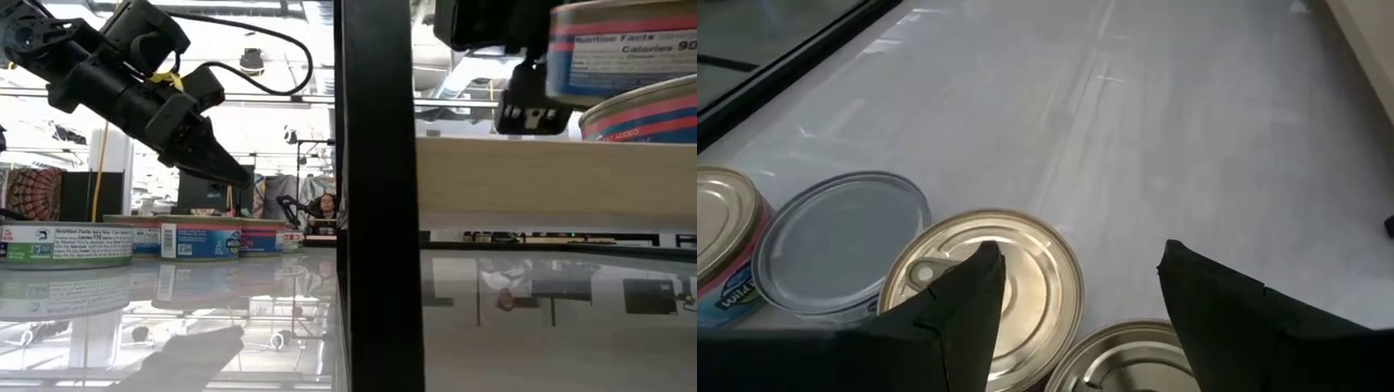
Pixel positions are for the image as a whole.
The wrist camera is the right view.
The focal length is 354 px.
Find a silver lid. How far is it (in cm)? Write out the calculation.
Pixel: (840, 233)
Opposite edges: (795, 314), (881, 170)
Size in pixels = √((881 - 795)² + (314 - 170)²) = 168 px
Real size ≈ 8.7 cm
Distance from the camera = focal length × real size / size in pixels = 354 × 8.7 / 168 = 18.3 cm
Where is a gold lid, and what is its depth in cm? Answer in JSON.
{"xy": [1025, 267], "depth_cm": 16.0}
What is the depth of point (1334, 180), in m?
0.250
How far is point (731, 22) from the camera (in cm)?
221.5
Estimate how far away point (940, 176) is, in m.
0.249
